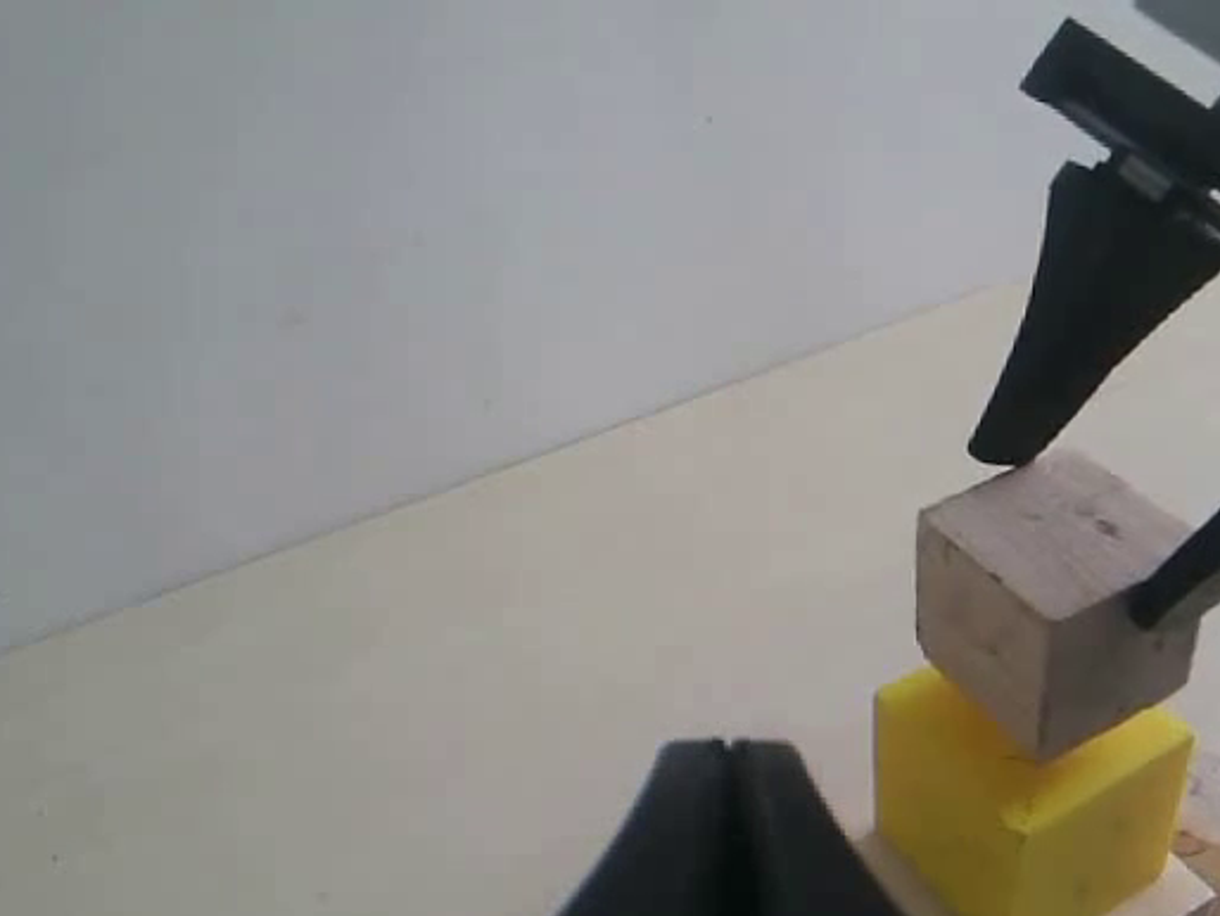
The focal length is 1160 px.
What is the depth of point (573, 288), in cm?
66.1
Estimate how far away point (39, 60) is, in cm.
48.3
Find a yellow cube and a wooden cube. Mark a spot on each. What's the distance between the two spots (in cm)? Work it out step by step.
Yellow cube: at (1028, 848), depth ≈ 29.6 cm
Wooden cube: at (1033, 556), depth ≈ 27.5 cm
Offset across the image ≈ 7.4 cm
Depth offset = 29.6 - 27.5 = 2.1 cm
Straight-line distance = √(offset across the image² + depth offset²) = √(7.4² + 2.1²) = 7.7 cm
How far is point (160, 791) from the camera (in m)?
0.52
